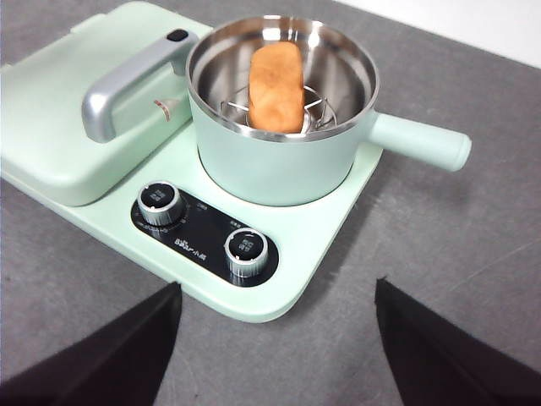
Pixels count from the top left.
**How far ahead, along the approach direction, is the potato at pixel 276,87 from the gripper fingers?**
21.2cm

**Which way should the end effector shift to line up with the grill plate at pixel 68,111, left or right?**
left

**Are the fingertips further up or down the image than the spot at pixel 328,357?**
up

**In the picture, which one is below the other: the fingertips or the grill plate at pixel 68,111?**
the fingertips

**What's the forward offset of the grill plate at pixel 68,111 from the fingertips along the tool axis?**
24.2cm

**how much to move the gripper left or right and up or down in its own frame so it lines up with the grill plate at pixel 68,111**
18.5cm to the left / 2.4cm up

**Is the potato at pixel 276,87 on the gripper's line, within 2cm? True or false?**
false

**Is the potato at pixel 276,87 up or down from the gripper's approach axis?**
up

